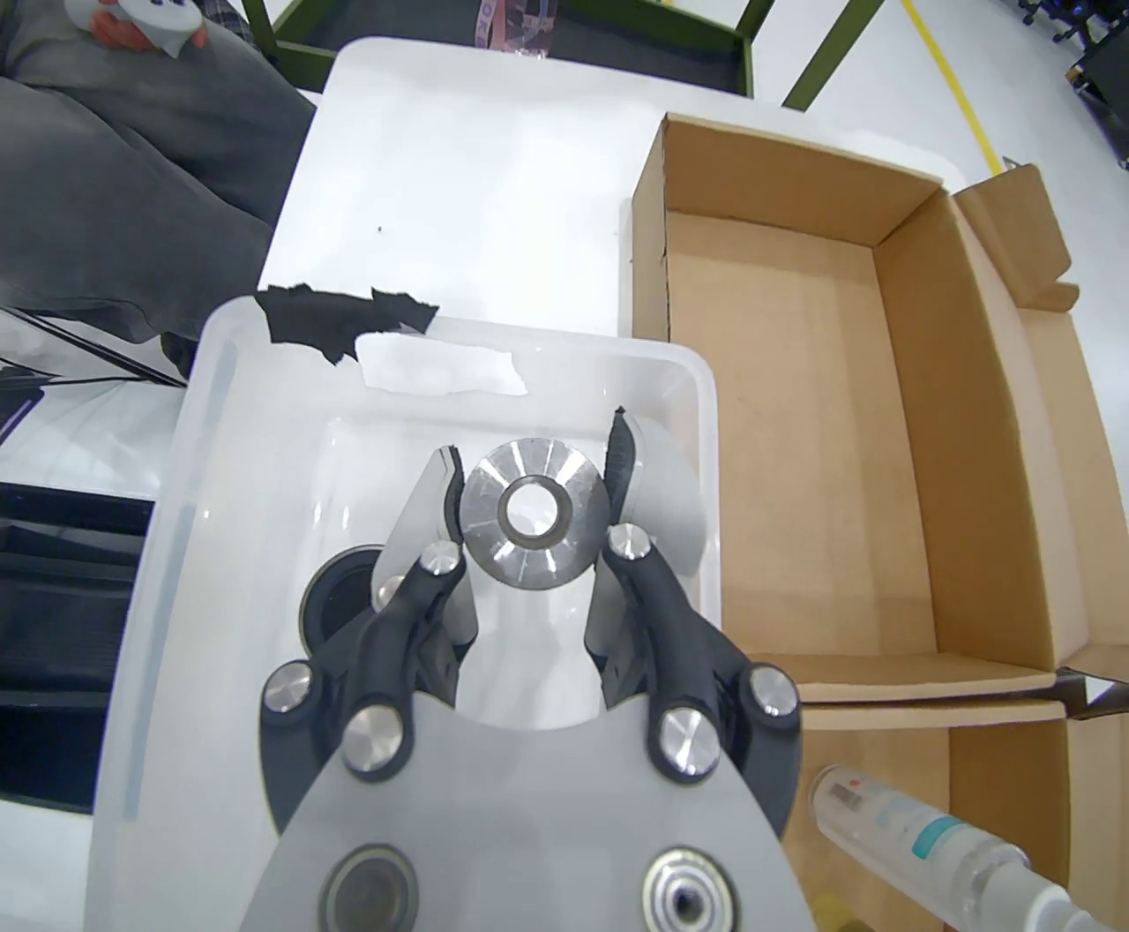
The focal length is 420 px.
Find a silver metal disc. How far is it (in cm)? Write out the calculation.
Location: (542, 544)
Opposite edges: (534, 438), (534, 590)
Apparent span = 590 - 438 = 152 px
Actual span ≈ 3.9 cm
Depth = focal length * actual span / apparent span = 420 * 3.9 / 152 = 10.8 cm
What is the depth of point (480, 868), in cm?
4.5
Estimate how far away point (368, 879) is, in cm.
4.4
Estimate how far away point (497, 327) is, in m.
0.166
